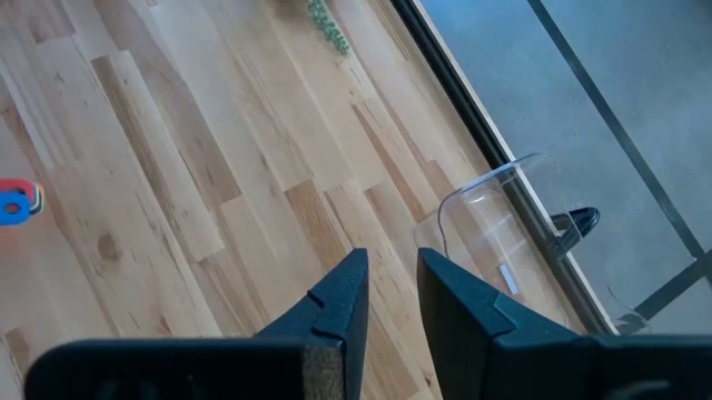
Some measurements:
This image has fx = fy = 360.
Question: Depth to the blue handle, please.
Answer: about 13.0 inches

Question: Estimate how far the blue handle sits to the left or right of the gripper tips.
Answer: left 13.1 inches

